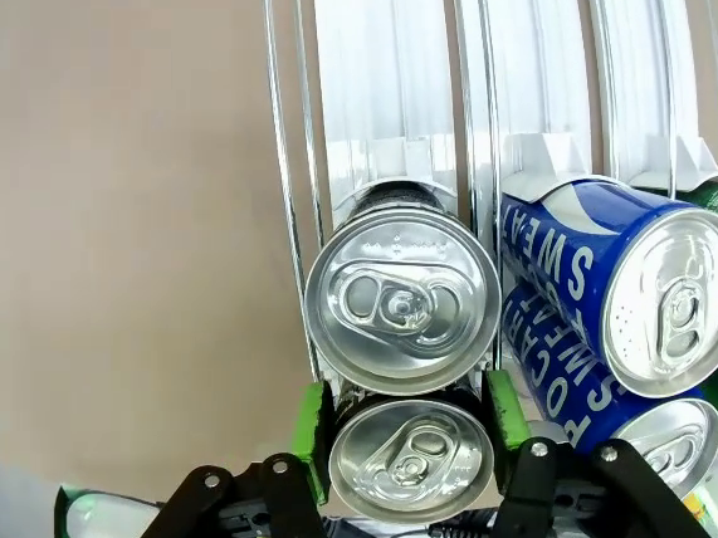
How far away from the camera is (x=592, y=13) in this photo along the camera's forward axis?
19.4 centimetres

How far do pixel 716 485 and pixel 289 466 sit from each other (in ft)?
2.02

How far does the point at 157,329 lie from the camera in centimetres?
26.6

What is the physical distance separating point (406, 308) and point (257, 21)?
0.18 metres

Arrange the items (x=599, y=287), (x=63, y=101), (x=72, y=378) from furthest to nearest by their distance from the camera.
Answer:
(x=72, y=378), (x=63, y=101), (x=599, y=287)

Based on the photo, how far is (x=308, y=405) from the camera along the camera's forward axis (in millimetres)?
138

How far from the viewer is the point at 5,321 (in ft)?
0.91

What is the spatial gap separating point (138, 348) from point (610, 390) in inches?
10.53

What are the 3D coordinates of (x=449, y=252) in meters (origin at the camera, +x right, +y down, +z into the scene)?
(0.023, -0.004, 0.116)

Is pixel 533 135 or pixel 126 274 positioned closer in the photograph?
pixel 533 135

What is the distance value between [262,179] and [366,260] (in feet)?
0.45

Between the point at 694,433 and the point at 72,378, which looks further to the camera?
the point at 72,378

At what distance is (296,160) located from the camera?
23.3cm

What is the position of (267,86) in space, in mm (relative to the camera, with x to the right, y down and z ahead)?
(-48, -96, 223)

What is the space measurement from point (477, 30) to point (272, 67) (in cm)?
10.6

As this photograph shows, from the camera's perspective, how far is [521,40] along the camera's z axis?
202 mm

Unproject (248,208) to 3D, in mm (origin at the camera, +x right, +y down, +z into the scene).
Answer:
(-60, -33, 242)

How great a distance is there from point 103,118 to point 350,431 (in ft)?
0.75

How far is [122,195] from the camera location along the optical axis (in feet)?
0.80

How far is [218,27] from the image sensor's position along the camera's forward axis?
21.5 centimetres

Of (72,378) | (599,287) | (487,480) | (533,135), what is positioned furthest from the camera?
(72,378)

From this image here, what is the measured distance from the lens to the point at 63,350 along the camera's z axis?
27.8 cm

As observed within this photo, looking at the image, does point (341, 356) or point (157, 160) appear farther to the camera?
point (157, 160)
